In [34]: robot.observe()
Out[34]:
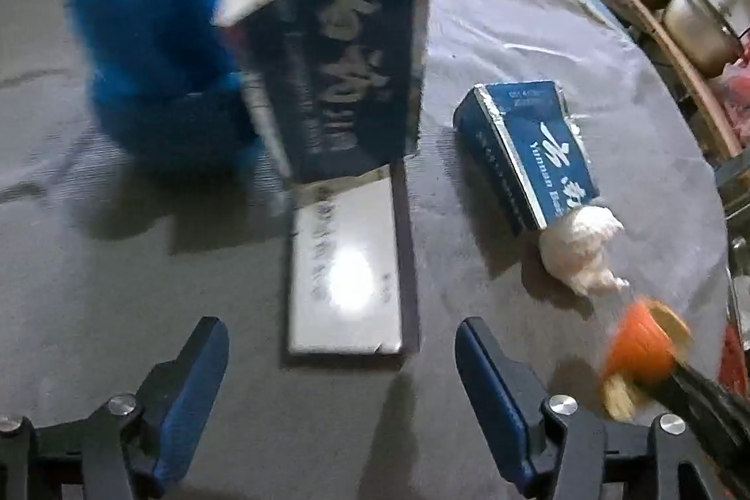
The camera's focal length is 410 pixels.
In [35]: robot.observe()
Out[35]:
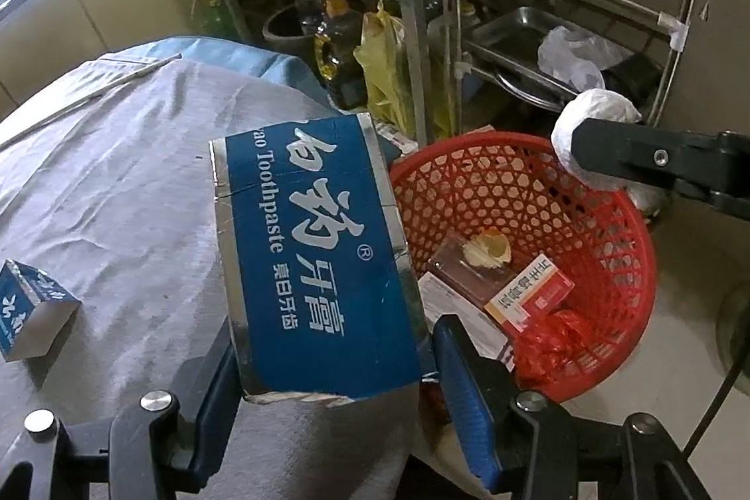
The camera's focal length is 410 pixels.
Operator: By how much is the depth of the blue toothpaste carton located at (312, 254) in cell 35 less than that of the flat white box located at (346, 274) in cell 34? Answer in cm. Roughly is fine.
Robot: 3 cm
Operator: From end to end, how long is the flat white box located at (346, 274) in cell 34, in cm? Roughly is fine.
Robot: 6 cm
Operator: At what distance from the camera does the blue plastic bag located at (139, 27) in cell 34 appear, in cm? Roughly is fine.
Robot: 9 cm
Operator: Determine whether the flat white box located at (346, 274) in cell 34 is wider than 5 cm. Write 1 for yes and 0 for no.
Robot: 0
